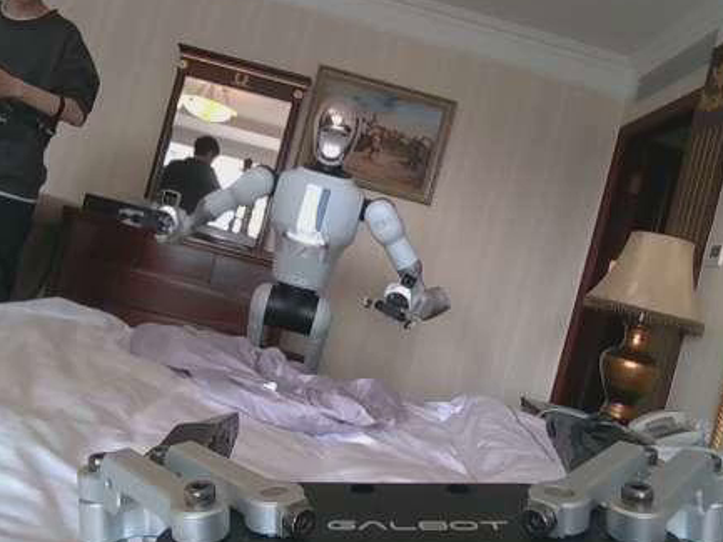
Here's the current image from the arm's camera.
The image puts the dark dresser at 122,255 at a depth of 316 cm.
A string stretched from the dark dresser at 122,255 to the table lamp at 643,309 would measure 232 cm.
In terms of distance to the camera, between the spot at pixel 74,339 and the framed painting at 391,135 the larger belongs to the framed painting at 391,135.
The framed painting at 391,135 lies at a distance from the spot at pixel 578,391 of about 177 cm.
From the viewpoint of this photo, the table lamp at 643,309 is 230 cm away.
